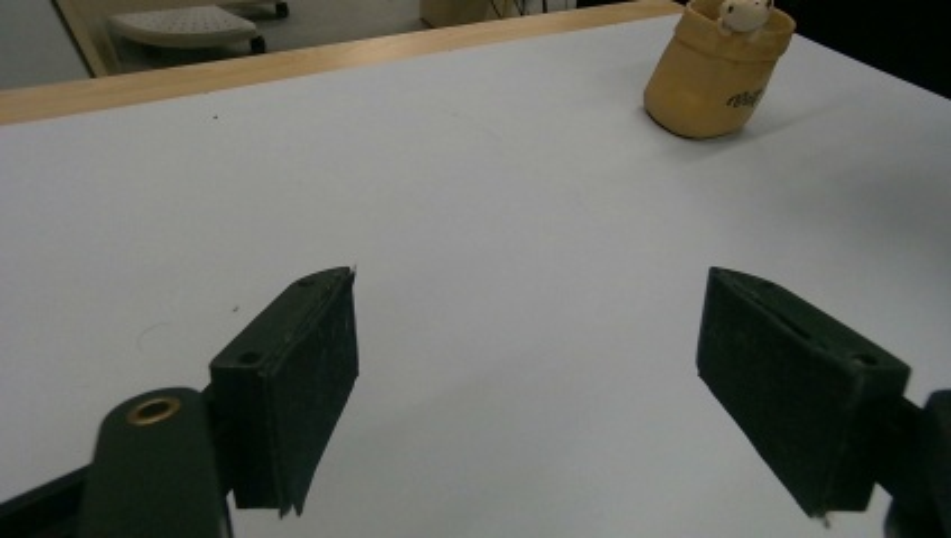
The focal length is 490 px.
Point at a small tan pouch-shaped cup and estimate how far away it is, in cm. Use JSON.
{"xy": [705, 90], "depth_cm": 33.4}
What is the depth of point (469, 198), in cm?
29.1
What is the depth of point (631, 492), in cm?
18.0
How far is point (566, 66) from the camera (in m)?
0.430
